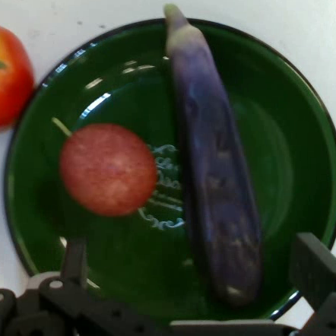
### What distance is the green plate at (283,138) from the camera at in centimetres?
Approx. 33.0 cm

### Camera-to-long purple eggplant at (214,161) range in centimetres?
Approx. 29.9 cm

### What's the biggest dimension of the long purple eggplant at (214,161) in centimetres?
Approx. 20.9 cm

### How wide does the long purple eggplant at (214,161) measure in centimetres?
Approx. 4.2 cm

### What's the camera's distance to the round pinkish-red fruit at (108,170) in centimetres?
Approx. 28.9 cm

